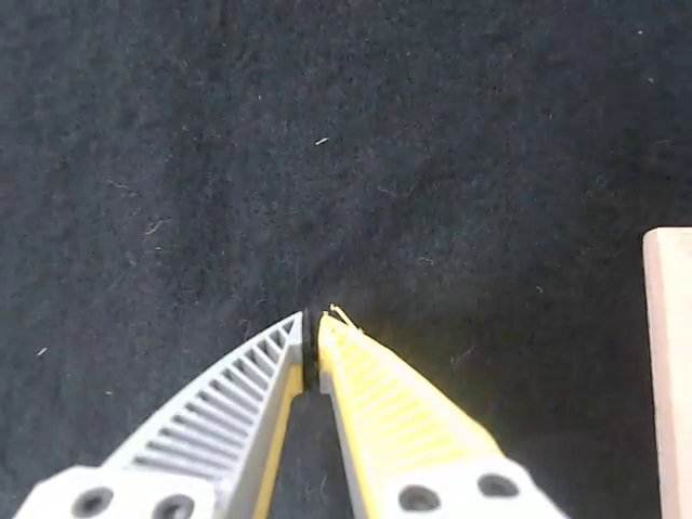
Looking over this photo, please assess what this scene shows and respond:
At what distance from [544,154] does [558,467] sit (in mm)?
93

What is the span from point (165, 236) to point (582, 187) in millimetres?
132

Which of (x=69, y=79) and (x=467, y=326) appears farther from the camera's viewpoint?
(x=69, y=79)

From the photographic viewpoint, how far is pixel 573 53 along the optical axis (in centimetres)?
16.2

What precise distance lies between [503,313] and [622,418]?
0.043 metres

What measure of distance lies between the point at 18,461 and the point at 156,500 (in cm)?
11.3

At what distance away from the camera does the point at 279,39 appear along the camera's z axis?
6.61 inches

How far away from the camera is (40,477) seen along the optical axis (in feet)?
0.487

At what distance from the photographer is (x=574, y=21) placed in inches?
6.43

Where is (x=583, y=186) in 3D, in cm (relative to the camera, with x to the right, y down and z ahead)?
(7.3, -2.2, 15.4)

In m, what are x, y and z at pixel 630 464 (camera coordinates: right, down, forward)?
(0.080, 0.057, 0.141)

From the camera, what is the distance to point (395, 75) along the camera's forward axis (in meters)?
0.163

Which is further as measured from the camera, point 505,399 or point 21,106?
point 21,106

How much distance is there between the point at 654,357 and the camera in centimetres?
14.4

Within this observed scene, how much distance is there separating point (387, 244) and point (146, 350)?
0.082 m

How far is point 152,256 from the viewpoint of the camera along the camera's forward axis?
15.7 centimetres

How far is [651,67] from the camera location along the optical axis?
16.0cm

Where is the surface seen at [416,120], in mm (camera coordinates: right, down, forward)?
(23, -45, 160)

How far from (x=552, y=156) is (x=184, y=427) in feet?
0.432

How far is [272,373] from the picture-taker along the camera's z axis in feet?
0.352
